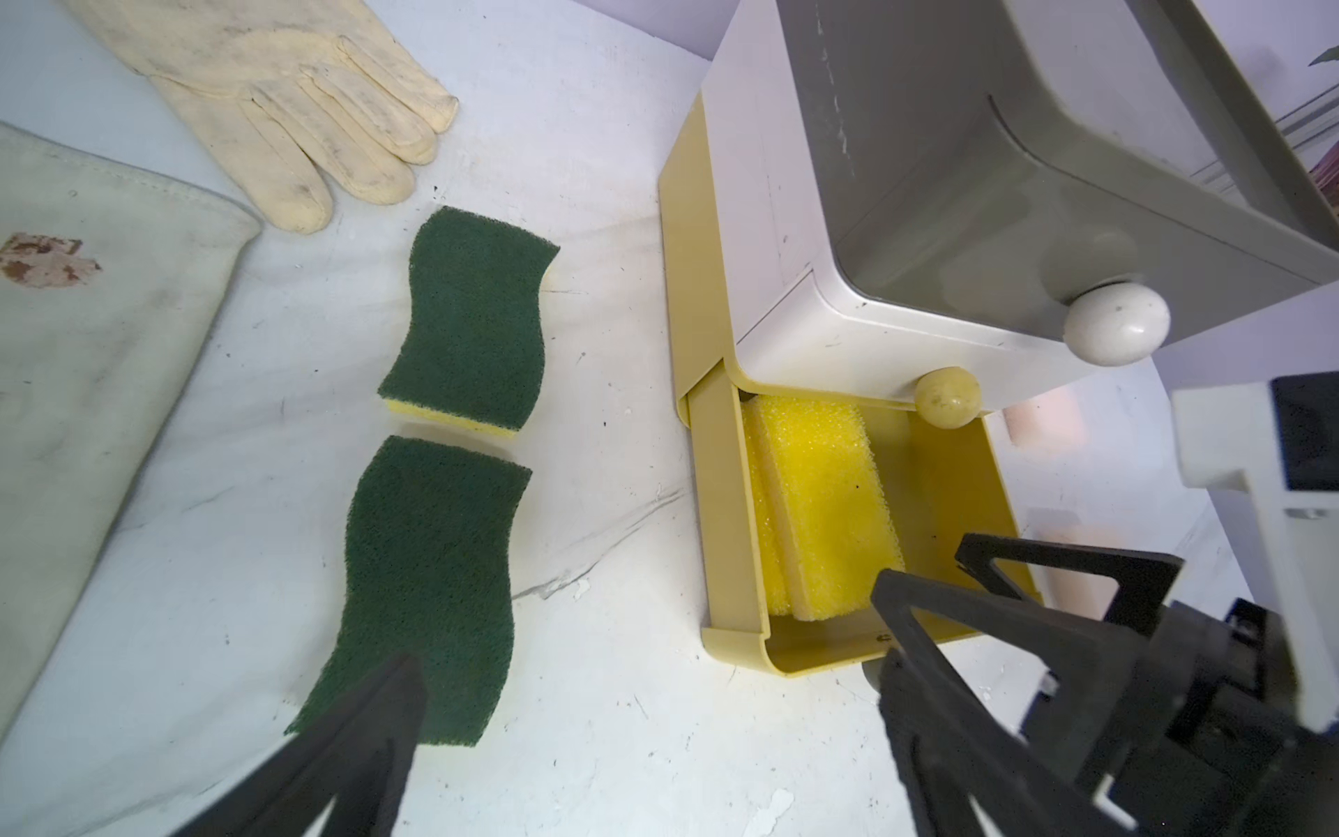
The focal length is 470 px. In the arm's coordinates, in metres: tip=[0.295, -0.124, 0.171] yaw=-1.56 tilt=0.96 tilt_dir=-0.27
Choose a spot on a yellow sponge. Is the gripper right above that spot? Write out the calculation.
Yellow sponge: pixel (825, 492)
Spot straight below the gripper: (537, 661)
Error right in the image ≈ 0.143 m
Error up in the image ≈ 0.078 m
Image right, in the arm's axes = (cos(yaw), sin(yaw)) = (cos(-1.56), sin(-1.56)) = (0.011, -1.000)
Image up, in the arm's axes = (-sin(yaw), cos(yaw)) = (1.000, 0.011)
Move = error right · image right + error up · image up = 0.143 · (0.011, -1.000) + 0.078 · (1.000, 0.011) = (0.080, -0.142) m
Target = tip + move = (0.295, -0.124) + (0.080, -0.142) = (0.375, -0.266) m
Distance to move = √(0.080² + (-0.142)²) = 0.163 m
Lined up (within 0.02 m)? 0.163 ≥ 0.02, so no
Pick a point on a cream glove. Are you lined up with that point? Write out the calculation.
Cream glove: pixel (281, 77)
Spot straight below the gripper: (537, 661)
Error right in the image ≈ -0.176 m
Error up in the image ≈ 0.282 m
Image right, in the arm's axes = (cos(yaw), sin(yaw)) = (cos(-1.56), sin(-1.56)) = (0.011, -1.000)
Image up, in the arm's axes = (-sin(yaw), cos(yaw)) = (1.000, 0.011)
Move = error right · image right + error up · image up = -0.176 · (0.011, -1.000) + 0.282 · (1.000, 0.011) = (0.280, 0.179) m
Target = tip + move = (0.295, -0.124) + (0.280, 0.179) = (0.575, 0.055) m
Distance to move = √(0.280² + 0.179²) = 0.332 m
Lined up (within 0.02 m)? 0.332 ≥ 0.02, so no
